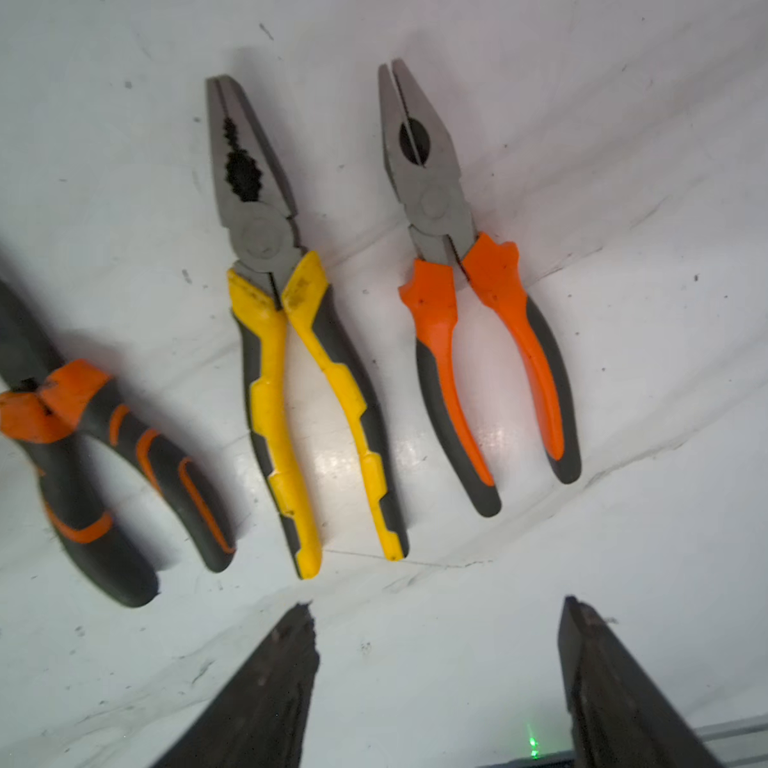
<question>What two moves in the plane normal to the approach direction would put the TCP in line with the pliers at pixel (281, 292)? [millimetres] Number only. Positive means right and up.</question>
<answer>-57, 48</answer>
<question>Along the line the hand is pointing, how far ahead of the fingertips does the pliers at pixel (281, 292) lie? [millimetres] Number only.</question>
<answer>85</answer>
